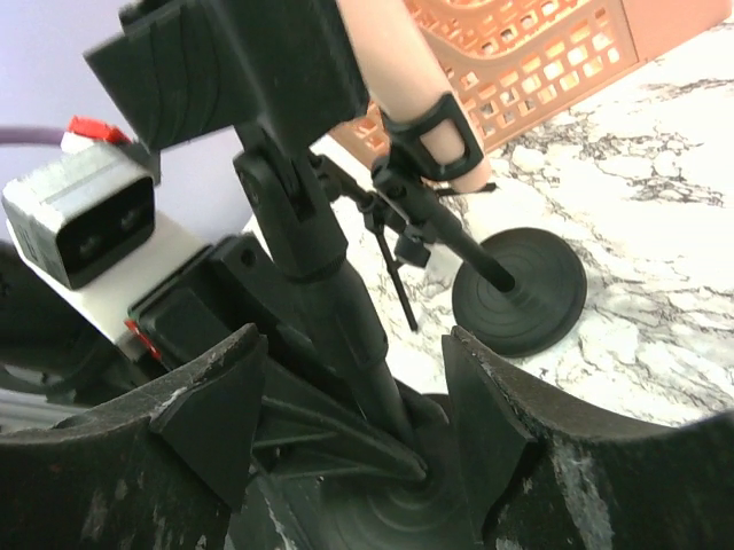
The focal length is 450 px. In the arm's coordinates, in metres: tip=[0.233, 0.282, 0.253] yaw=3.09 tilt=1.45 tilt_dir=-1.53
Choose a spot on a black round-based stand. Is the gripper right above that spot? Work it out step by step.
Black round-based stand: at (518, 321)
Going straight down, the gripper lands at: (362, 342)
Error right in the picture: about -0.014 m, after correcting for the viewing angle (in raw pixels, the point is right of the landing spot)
Error up in the picture: about 0.092 m
Picture right, in the arm's axes = (cos(yaw), sin(yaw)) = (cos(3.09), sin(3.09)) = (-0.999, 0.052)
Picture up, in the arm's axes = (-sin(yaw), cos(yaw)) = (-0.052, -0.999)
Move = error right * picture right + error up * picture up = -0.014 * (-0.999, 0.052) + 0.092 * (-0.052, -0.999) = (0.009, -0.093) m
Target = tip + move = (0.233, 0.282) + (0.009, -0.093) = (0.242, 0.189) m
Length of the move = sqrt(0.009^2 + (-0.093)^2) = 0.093 m
Lined up (within 0.02 m)? 0.093 >= 0.02, so no
